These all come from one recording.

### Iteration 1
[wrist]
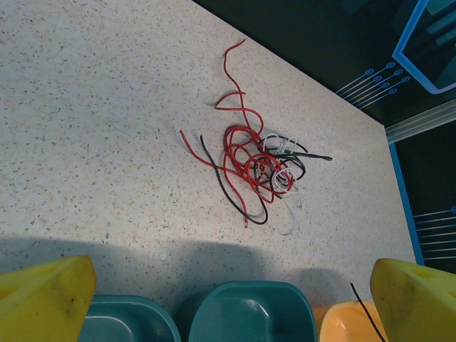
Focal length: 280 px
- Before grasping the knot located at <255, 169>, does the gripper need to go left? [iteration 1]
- No

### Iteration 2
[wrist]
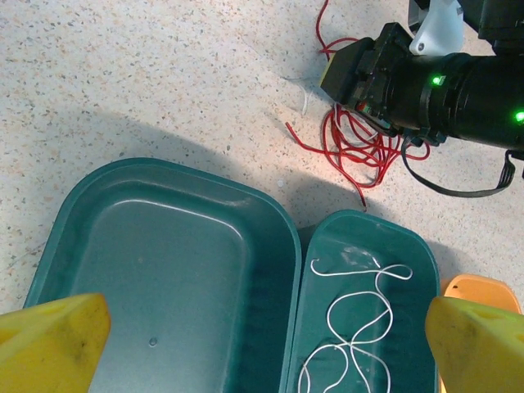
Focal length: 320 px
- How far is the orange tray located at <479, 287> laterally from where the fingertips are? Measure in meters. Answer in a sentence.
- It comes to 0.255m right.

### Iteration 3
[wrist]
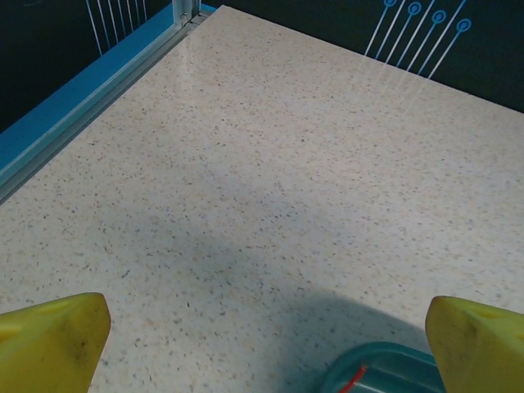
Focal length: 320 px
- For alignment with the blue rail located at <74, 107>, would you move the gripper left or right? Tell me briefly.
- Confirmed: left.
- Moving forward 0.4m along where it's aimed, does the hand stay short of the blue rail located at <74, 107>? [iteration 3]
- No
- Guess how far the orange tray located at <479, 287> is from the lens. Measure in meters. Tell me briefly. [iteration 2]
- 0.377m or so.
